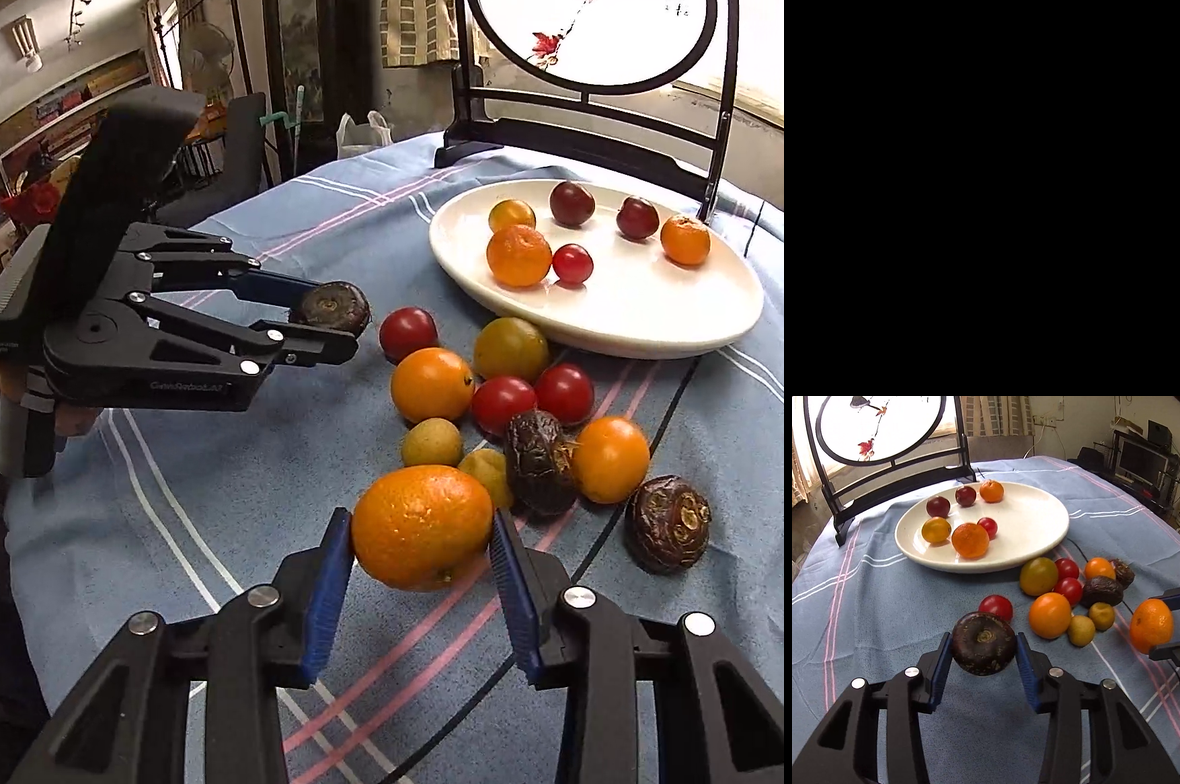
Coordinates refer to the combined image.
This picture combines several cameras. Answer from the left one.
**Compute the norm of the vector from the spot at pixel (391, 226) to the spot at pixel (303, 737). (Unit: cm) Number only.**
37

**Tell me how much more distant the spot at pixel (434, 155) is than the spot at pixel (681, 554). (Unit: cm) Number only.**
40

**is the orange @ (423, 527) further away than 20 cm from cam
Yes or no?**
No.

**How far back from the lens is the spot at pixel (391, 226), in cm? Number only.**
36

